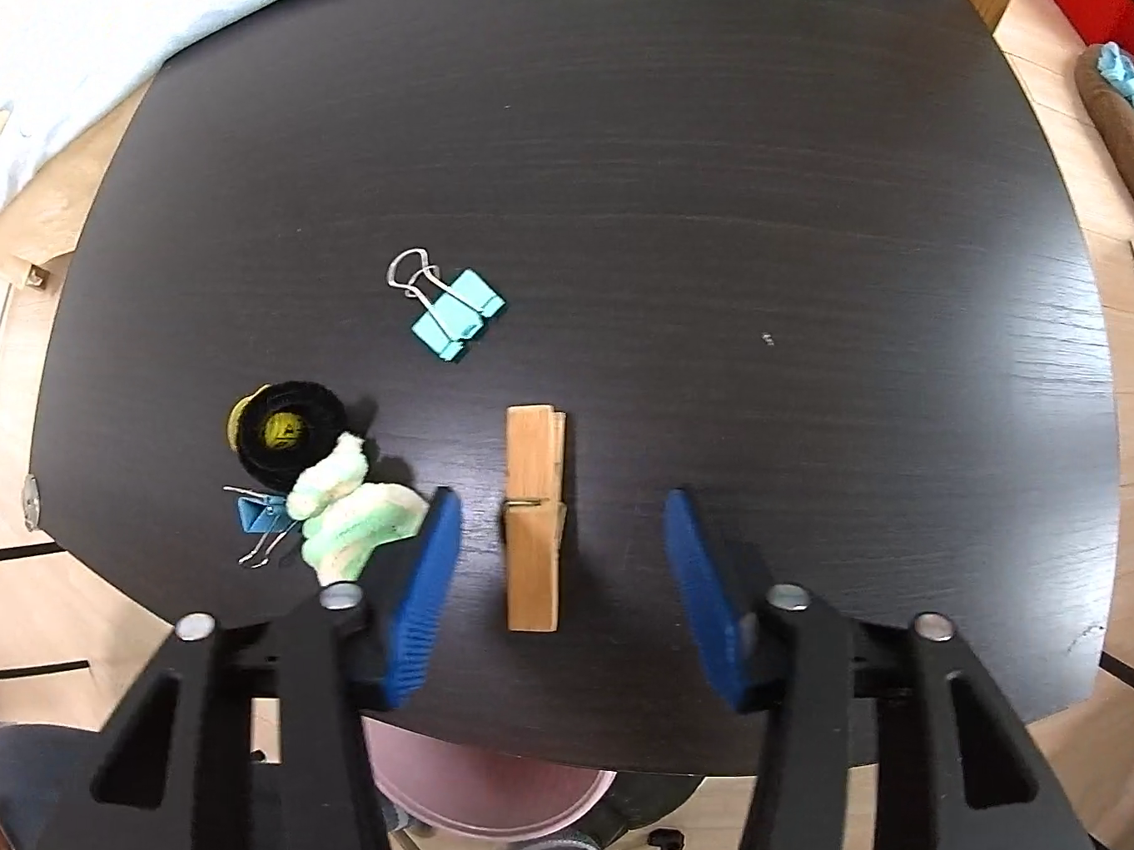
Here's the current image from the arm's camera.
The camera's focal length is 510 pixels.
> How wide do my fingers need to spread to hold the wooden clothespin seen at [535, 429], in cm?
1.6 centimeters
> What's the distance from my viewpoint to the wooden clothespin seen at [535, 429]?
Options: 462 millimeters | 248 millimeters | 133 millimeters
133 millimeters
